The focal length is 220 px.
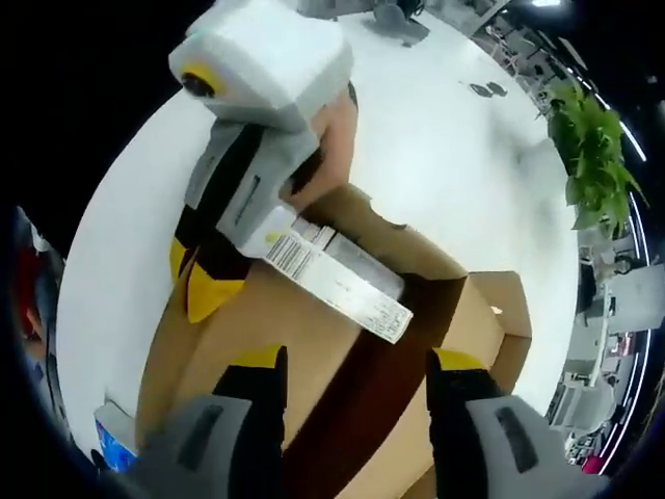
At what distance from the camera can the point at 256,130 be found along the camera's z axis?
0.322ft

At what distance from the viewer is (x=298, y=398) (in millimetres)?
176

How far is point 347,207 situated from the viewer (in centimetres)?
15.0

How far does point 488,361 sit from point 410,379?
139 mm

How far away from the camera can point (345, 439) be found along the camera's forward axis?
133 mm

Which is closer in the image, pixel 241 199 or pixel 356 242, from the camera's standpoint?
pixel 241 199

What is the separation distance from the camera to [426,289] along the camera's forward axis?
17.3cm

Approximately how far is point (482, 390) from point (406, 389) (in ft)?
0.267

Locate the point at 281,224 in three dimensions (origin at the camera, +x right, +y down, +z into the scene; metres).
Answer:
(-0.032, -0.014, 0.100)

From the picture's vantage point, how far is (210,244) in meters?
0.100

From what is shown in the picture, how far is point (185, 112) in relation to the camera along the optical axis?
17.4 cm

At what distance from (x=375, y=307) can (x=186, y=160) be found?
242mm

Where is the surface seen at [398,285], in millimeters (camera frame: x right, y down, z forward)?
(45, 29, 195)

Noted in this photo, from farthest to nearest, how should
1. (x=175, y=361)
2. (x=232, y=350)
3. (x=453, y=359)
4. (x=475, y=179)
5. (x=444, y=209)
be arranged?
(x=475, y=179) > (x=444, y=209) > (x=232, y=350) > (x=175, y=361) > (x=453, y=359)

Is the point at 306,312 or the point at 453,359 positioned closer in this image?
the point at 453,359

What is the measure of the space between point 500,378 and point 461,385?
20.1 centimetres

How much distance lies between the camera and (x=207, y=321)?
16.2 centimetres
